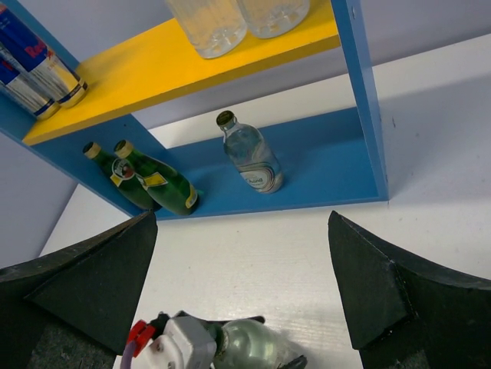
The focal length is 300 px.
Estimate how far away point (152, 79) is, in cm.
36.4
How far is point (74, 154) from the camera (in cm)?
52.8
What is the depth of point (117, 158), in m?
0.553
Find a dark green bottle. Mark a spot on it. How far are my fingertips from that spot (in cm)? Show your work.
Where the fingertips would meet: at (240, 220), depth: about 14.9 cm
Dark green bottle: at (164, 184), depth: about 51.8 cm
Ahead = object depth - fingertip depth = 51.8 - 14.9 = 36.9 cm
Right of the fingertips: about -14.5 cm
Down from the fingertips: about -1.7 cm
Distance = sqrt(ahead^2 + right^2 + down^2) = sqrt(36.9^2 + (-14.5)^2 + (-1.7)^2) = 39.7 cm
